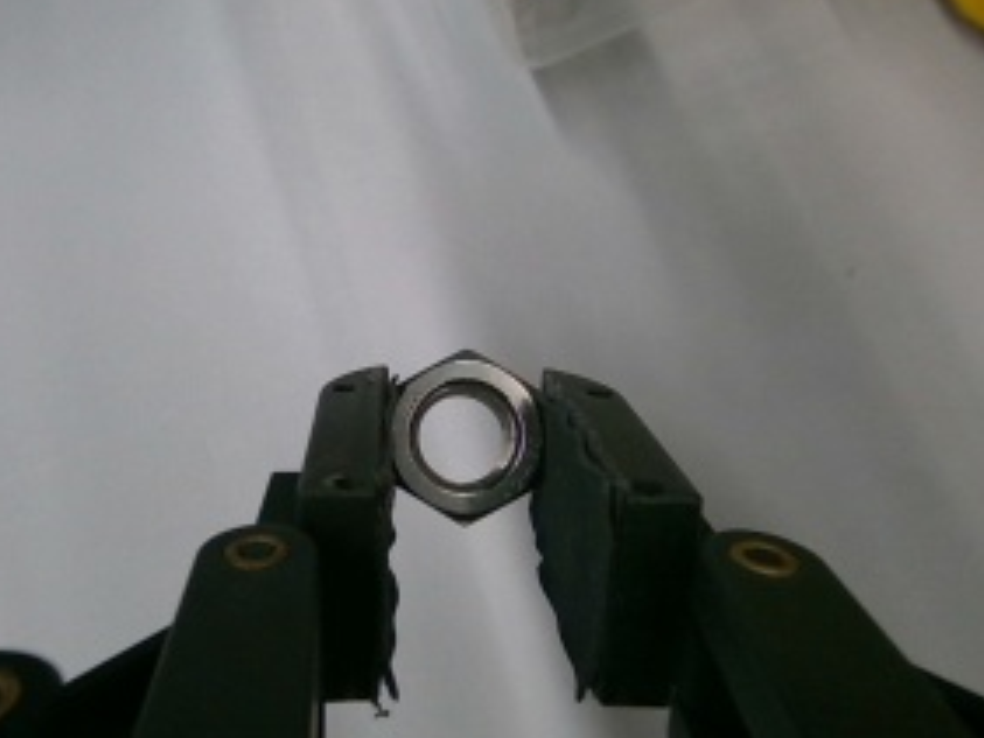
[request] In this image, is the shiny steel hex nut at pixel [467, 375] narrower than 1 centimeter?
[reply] No.
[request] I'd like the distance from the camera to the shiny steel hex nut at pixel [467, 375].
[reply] About 107 millimeters.
